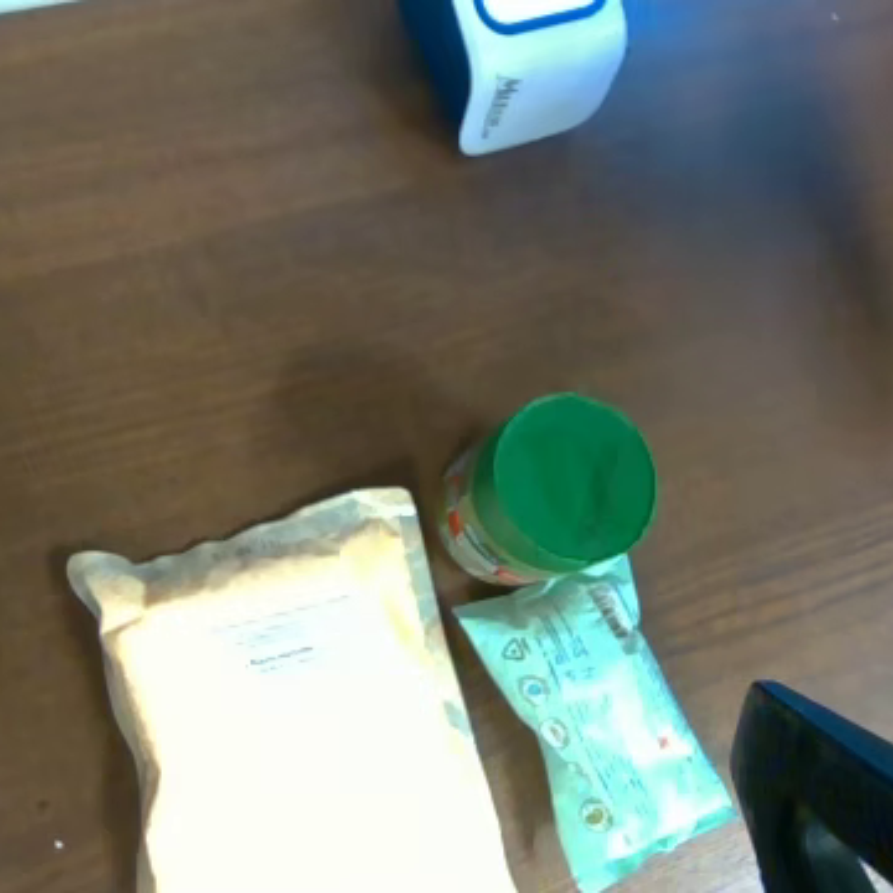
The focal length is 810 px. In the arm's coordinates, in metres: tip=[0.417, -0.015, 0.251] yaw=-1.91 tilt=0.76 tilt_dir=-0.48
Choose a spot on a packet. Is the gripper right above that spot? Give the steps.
Packet: at (281, 673)
Going straight down, the gripper lands at: (258, 703)
Error right in the picture ≈ 0.009 m
Error up in the picture ≈ 0.012 m
Picture right, in the arm's axes = (cos(yaw), sin(yaw)) = (cos(-1.91), sin(-1.91)) = (-0.333, -0.943)
Picture up, in the arm's axes = (-sin(yaw), cos(yaw)) = (0.943, -0.333)
Move = error right * picture right + error up * picture up = 0.009 * (-0.333, -0.943) + 0.012 * (0.943, -0.333) = (0.008, -0.012) m
Target = tip + move = (0.417, -0.015) + (0.008, -0.012) = (0.425, -0.027) m
Distance to move = sqrt(0.008^2 + (-0.012)^2) = 0.014 m
Lined up (within 0.02 m)? 0.014 < 0.02, so yes
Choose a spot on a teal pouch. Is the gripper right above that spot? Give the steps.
Teal pouch: at (641, 795)
Going straight down, the gripper lands at: (258, 703)
Error right in the picture ≈ 0.153 m
Error up in the picture ≈ -0.035 m
Picture right, in the arm's axes = (cos(yaw), sin(yaw)) = (cos(-1.91), sin(-1.91)) = (-0.333, -0.943)
Picture up, in the arm's axes = (-sin(yaw), cos(yaw)) = (0.943, -0.333)
Move = error right * picture right + error up * picture up = 0.153 * (-0.333, -0.943) + (-0.035) * (0.943, -0.333) = (-0.084, -0.133) m
Target = tip + move = (0.417, -0.015) + (-0.084, -0.133) = (0.333, -0.148) m
Distance to move = sqrt((-0.084)^2 + (-0.133)^2) = 0.157 m
Lined up (within 0.02 m)? 0.157 >= 0.02, so no
